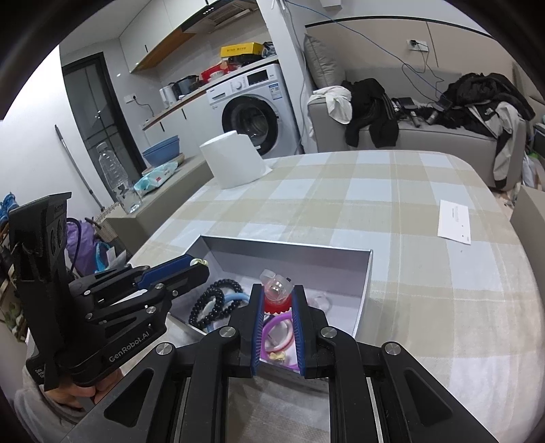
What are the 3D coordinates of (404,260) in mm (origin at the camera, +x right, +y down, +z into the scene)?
(137, 26, 199)

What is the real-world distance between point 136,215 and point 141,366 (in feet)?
1.658

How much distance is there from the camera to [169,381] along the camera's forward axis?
51mm

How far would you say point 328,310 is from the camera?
0.183 meters

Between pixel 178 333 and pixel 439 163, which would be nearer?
pixel 178 333

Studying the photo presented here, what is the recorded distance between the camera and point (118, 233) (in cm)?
59.8

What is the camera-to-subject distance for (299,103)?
1.149m

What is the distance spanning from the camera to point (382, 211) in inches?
10.68

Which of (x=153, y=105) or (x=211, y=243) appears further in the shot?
(x=153, y=105)

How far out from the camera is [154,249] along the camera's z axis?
370 millimetres

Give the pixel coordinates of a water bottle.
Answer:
(119, 181)

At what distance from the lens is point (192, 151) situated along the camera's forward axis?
178.3 cm

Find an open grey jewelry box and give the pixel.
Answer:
(364,283)

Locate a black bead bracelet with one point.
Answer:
(208, 303)

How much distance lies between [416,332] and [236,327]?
0.504ft

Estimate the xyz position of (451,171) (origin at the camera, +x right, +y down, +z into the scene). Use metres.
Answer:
(0.341, -0.128, 0.294)

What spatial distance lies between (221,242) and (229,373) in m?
0.163

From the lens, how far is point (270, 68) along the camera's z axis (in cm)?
101.0

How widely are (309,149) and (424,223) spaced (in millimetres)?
1244

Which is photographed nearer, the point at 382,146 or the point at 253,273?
the point at 253,273
